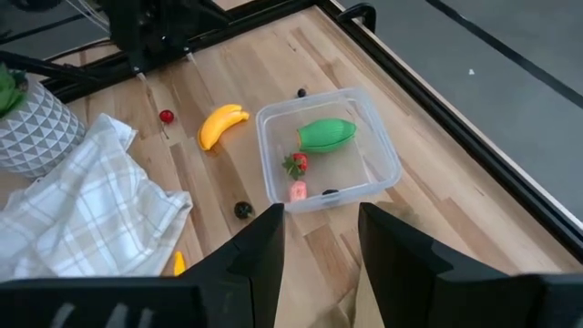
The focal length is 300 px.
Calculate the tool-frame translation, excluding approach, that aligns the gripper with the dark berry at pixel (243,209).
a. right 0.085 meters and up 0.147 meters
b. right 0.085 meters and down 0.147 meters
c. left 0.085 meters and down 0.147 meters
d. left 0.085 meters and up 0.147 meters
c
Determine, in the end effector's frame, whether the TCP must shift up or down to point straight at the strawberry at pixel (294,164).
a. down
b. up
a
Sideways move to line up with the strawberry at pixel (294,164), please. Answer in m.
Left 0.015 meters
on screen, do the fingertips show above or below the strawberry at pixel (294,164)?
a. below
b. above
a
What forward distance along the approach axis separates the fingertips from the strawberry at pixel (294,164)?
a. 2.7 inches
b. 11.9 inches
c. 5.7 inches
b
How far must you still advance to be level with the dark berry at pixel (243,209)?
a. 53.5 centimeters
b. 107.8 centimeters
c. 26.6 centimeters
c
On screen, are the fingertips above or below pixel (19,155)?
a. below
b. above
a
